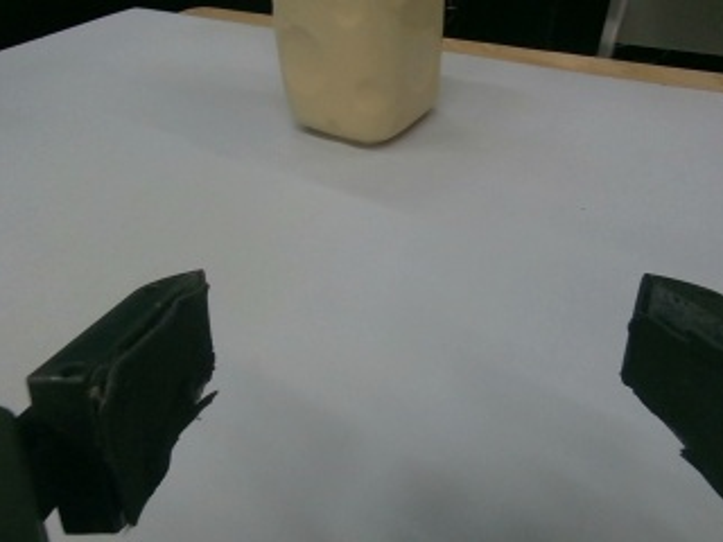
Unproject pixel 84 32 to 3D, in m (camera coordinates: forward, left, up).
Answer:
(0.544, 0.306, 0.264)

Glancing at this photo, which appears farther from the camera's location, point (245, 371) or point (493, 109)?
point (493, 109)

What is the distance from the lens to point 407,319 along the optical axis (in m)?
0.20

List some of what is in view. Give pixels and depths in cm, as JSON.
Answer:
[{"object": "cup", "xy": [360, 66], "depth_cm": 26.7}]

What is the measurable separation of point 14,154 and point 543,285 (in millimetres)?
343

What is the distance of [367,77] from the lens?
27.1 cm

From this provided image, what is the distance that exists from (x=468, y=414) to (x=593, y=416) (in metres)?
0.04

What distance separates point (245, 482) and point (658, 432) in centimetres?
13.2

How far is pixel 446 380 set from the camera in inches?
6.90

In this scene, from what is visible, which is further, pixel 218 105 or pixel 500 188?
pixel 218 105

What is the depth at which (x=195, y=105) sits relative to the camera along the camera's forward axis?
37.3 centimetres

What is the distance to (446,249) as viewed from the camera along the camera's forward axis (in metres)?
0.23

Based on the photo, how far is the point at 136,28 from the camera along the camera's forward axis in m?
0.54

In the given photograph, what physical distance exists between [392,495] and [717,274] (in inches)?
6.56

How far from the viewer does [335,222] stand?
0.819 feet

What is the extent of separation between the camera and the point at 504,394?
0.556 feet

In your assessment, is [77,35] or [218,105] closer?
[218,105]

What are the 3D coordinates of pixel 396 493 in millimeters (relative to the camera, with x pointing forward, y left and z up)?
(147, -11, -67)
